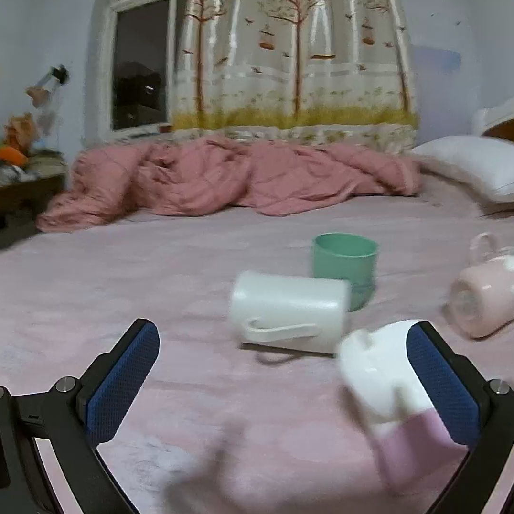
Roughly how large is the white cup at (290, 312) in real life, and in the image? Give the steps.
Real span ≈ 11.3 cm
Edge pixels: (230, 306), (349, 318)
Span in the image = √((349 - 230)² + (318 - 306)²) = 120 px
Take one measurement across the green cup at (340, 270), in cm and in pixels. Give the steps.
Real span ≈ 8.3 cm
Edge pixels: (311, 268), (374, 274)
Span in the image = √((374 - 311)² + (274 - 268)²) = 63 px
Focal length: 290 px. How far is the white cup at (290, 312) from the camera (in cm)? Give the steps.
Depth = focal length × real span / span in the image = 290 × 11.3 / 120 = 27.3 cm
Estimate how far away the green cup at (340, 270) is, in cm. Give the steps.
Depth = focal length × real span / span in the image = 290 × 8.3 / 63 = 38.2 cm
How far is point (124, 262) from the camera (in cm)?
56.0
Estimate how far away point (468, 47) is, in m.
1.18
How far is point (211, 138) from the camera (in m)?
1.13
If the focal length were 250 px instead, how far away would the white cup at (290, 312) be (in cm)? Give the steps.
Depth = focal length × real span / span in the image = 250 × 11.3 / 120 = 23.5 cm
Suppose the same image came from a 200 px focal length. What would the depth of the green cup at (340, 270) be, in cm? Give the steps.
Depth = focal length × real span / span in the image = 200 × 8.3 / 63 = 26.3 cm
